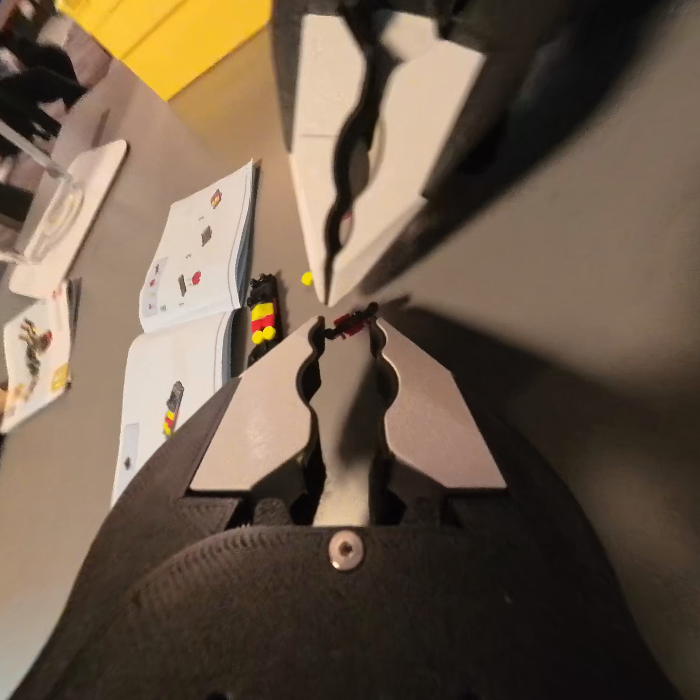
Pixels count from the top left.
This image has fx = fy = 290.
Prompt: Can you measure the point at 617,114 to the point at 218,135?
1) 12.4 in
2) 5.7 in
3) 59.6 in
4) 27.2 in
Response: 1

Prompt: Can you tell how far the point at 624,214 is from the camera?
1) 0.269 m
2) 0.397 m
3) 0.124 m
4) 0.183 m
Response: 3

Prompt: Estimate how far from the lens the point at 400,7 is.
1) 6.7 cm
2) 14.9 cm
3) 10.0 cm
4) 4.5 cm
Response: 3

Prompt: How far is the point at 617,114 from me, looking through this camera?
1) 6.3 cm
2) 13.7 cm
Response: 2

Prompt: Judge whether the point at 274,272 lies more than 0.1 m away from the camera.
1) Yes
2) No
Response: 1

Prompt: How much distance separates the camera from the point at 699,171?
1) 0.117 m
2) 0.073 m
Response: 1

